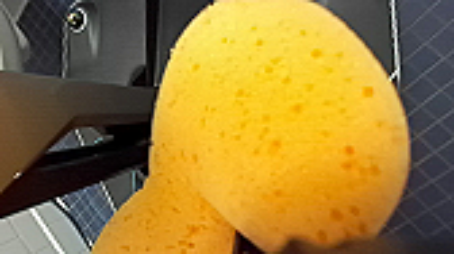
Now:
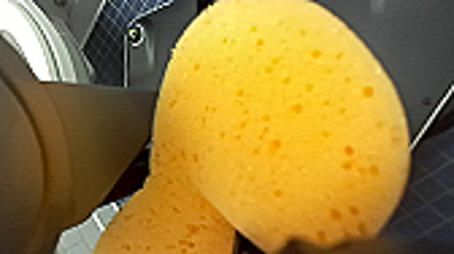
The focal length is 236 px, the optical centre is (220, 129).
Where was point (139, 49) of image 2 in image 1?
[81, 36]
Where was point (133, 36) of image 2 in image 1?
[74, 21]
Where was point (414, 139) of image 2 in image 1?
hidden
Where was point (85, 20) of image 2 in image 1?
out of view
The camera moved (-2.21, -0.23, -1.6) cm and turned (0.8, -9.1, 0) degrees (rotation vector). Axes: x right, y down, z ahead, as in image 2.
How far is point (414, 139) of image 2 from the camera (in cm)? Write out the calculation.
Same point in image 1: hidden, so can't triangulate
Estimated depth ~ 32.1 cm
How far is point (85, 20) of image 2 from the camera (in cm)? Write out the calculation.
Same point in image 1: out of view, so can't triangulate
Estimated depth ~ 92.3 cm
